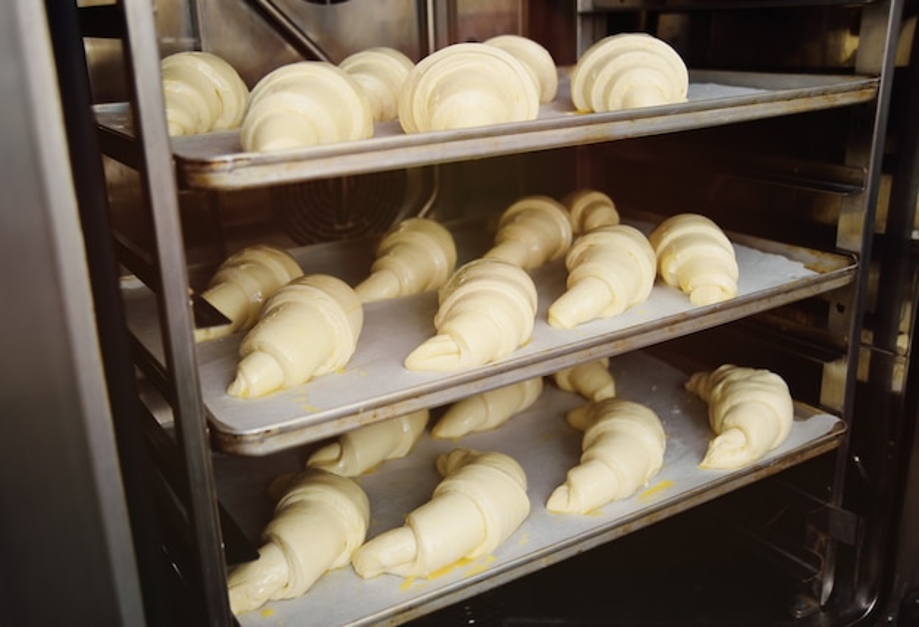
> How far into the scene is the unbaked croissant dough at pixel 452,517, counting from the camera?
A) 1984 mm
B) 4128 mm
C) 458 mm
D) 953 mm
D
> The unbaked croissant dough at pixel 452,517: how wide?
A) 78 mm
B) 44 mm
A
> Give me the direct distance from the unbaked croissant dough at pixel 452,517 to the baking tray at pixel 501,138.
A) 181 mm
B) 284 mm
B
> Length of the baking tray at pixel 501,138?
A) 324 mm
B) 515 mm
B
